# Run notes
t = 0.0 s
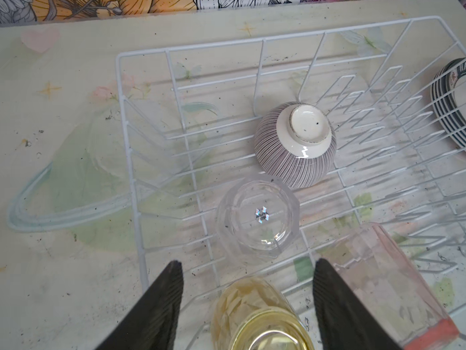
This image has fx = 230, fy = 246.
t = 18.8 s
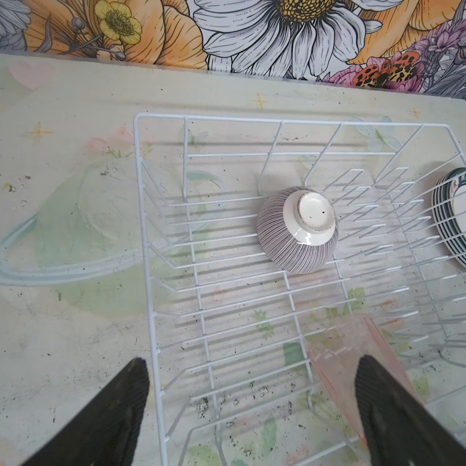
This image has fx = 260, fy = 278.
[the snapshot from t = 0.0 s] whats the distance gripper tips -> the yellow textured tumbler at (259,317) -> About 9.0cm.
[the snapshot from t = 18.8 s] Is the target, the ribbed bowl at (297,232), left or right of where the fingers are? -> Right.
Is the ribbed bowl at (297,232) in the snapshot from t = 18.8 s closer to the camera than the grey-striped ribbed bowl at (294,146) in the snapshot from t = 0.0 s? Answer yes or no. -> No.
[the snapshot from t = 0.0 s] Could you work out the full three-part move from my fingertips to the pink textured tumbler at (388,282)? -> 11.9cm right / 9.5cm down / 6.0cm forward.
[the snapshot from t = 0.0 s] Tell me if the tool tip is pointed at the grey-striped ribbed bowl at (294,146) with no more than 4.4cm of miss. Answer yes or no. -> No.
